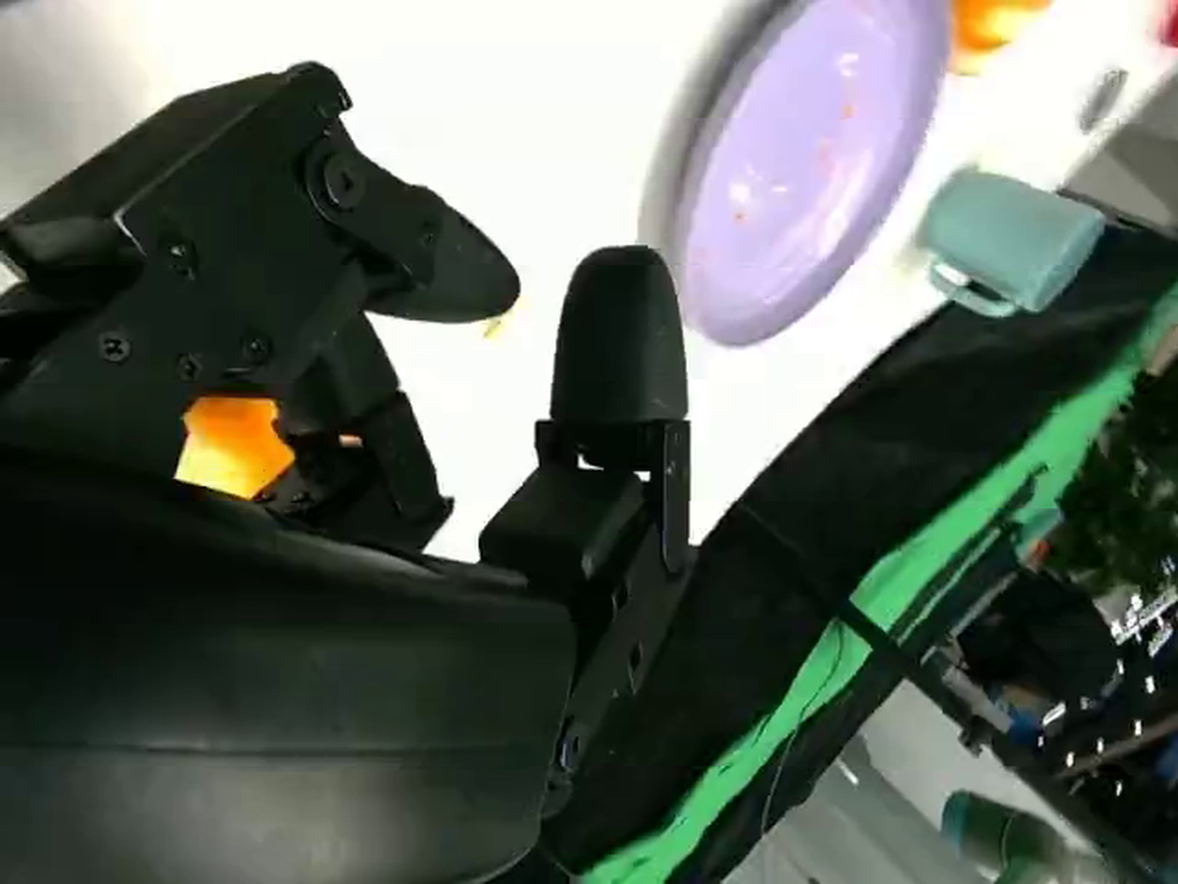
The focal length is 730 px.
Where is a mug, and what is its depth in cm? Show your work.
Pixel: (1007, 240)
Endpoints: (924, 221), (1075, 274)
Size in pixels = sqrt((1075 - 924)^2 + (274 - 221)^2) = 160 px
Actual size ≈ 12.0 cm
Distance = focal length * actual size / size in pixels = 730 * 12.0 / 160 = 54.8 cm
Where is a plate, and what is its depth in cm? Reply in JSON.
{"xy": [794, 164], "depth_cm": 37.7}
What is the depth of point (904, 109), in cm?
39.6
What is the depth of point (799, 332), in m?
0.514
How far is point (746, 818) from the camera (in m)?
1.010
